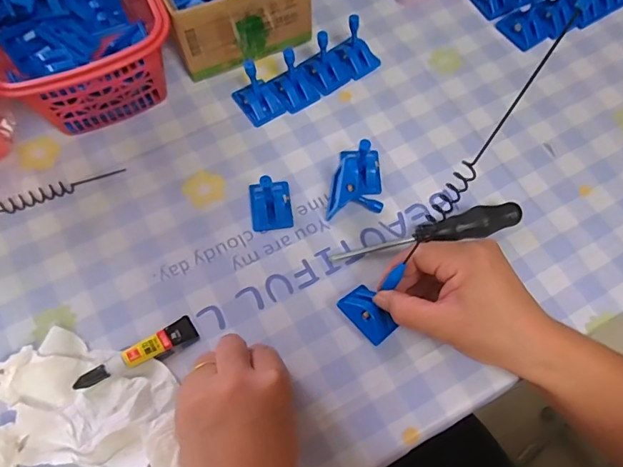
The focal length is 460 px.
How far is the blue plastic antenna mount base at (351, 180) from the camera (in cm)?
39.0
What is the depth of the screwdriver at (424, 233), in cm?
37.4
